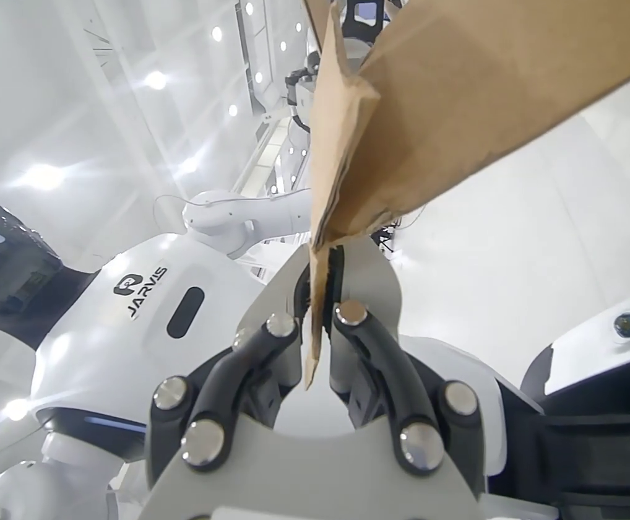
[request] Is pixel (575, 242) out past 60 centimetres from the camera?
[reply] yes
[request] Is pixel (70, 322) out past 17 centimetres from the camera?
[reply] yes
[request] Is pixel (29, 262) out past 17 centimetres from the camera?
[reply] yes
[request] Is pixel (288, 220) out past 24 centimetres from the camera?
[reply] yes
[request] Is pixel (569, 488) out past 100 centimetres from the camera?
[reply] no
